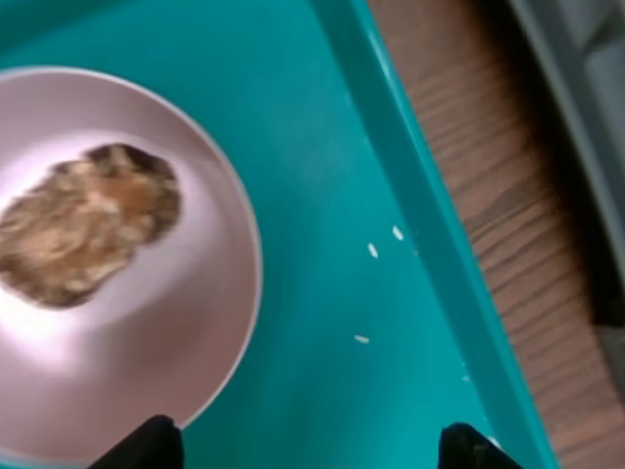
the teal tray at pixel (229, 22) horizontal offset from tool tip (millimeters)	30 left
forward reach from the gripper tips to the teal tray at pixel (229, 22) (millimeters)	153
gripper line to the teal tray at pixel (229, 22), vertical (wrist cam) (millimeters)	58 up
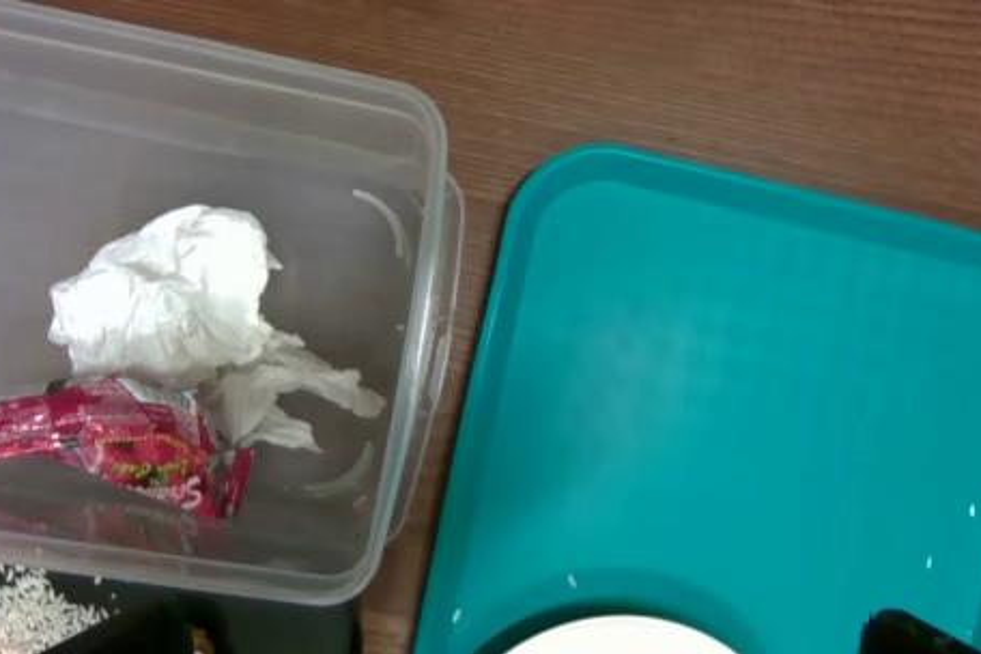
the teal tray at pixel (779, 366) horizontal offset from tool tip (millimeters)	130 right
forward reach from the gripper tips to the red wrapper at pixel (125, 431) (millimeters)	180
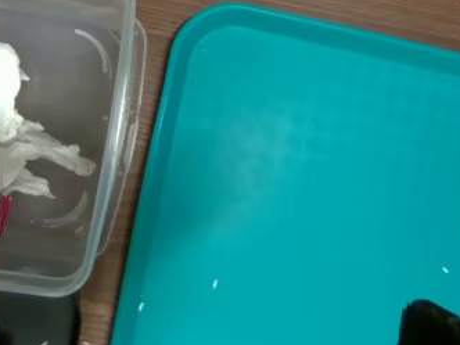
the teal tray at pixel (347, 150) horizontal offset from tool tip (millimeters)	128 right
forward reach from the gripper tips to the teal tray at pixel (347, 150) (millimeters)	254
